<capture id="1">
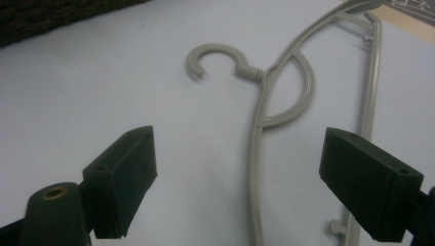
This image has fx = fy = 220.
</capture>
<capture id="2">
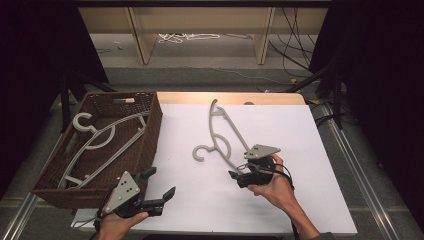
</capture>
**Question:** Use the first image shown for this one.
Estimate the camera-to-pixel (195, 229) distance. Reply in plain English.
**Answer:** 0.153 meters.

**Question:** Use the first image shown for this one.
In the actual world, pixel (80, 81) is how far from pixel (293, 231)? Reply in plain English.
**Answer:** About 0.235 meters.

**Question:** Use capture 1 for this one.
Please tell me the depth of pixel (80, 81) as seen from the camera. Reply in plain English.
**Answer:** I'd estimate 0.224 meters.

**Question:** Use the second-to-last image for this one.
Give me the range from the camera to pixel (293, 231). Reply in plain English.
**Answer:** 0.154 meters, roughly.

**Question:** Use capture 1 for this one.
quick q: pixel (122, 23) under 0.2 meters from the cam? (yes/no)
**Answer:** No.

